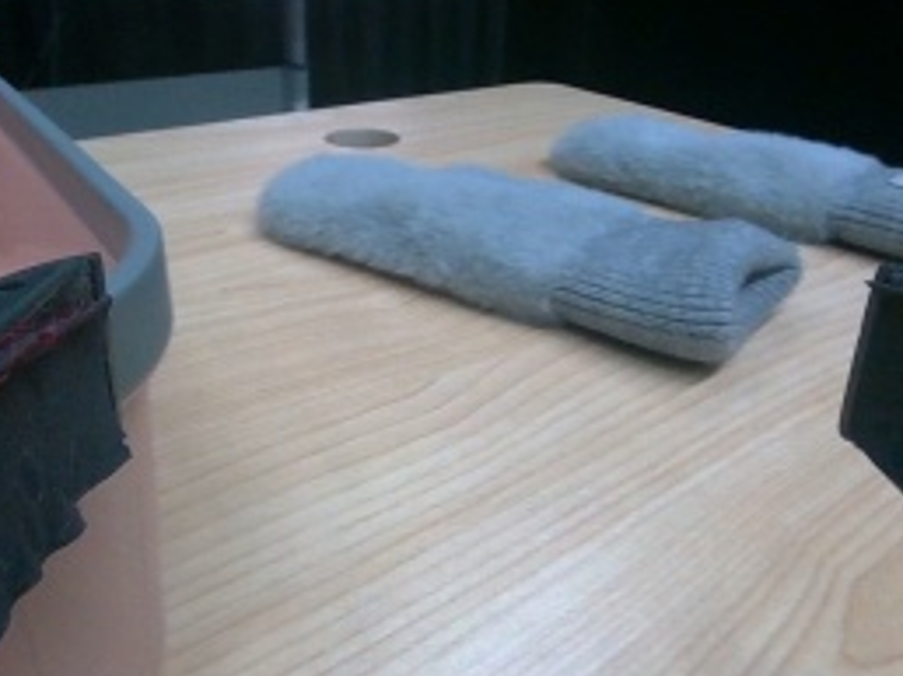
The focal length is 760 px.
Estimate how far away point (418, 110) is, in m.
0.58
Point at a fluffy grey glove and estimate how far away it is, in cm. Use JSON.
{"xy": [540, 250], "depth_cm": 28.1}
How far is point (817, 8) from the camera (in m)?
0.69
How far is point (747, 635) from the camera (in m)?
0.16
